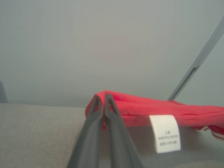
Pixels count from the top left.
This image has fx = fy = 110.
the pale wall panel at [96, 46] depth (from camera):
0.466 m
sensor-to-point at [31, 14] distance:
0.351 m
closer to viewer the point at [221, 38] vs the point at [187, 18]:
the point at [187, 18]
